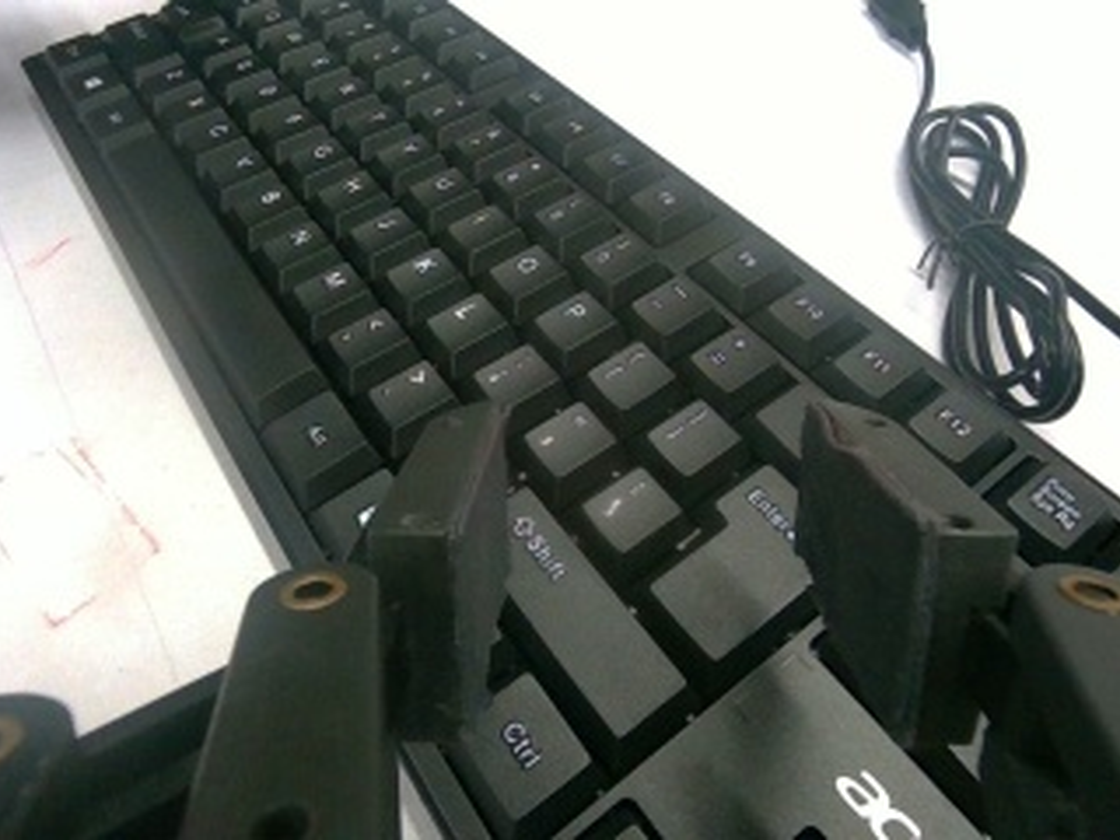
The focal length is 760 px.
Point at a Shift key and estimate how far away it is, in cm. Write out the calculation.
Location: (617, 684)
Opposite edges: (534, 661), (616, 595)
Size in pixels = √((616 - 534)² + (661 - 595)²) = 105 px
Real size ≈ 1.7 cm
Depth = focal length × real size / size in pixels = 760 × 1.7 / 105 = 12.3 cm
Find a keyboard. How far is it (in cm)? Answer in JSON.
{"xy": [414, 243], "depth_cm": 18.0}
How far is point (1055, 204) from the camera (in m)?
0.220
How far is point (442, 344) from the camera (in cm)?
16.0
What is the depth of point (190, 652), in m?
0.143
